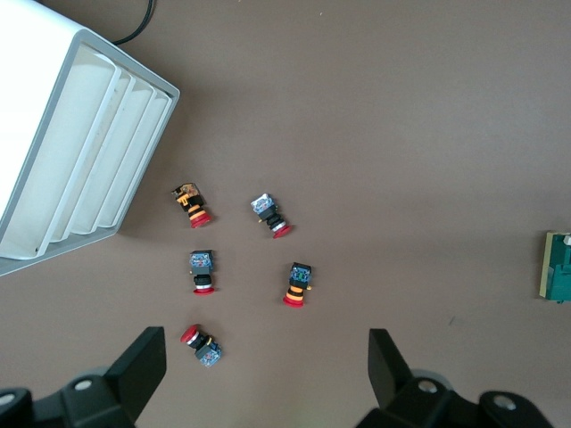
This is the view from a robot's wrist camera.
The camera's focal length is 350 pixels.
Query: please estimate depth for the red-capped button at pixel <202, 346>
Result: 64.6 cm
Query: From the camera, how far is point <467, 324>?
Result: 65.3 cm
Query: Report the point-to-point distance between the red-capped button at pixel <202, 346> and point <271, 22>.
Result: 59.1 cm
Query: Please report the distance between the lens and point <446, 315>.
Result: 65.1 cm
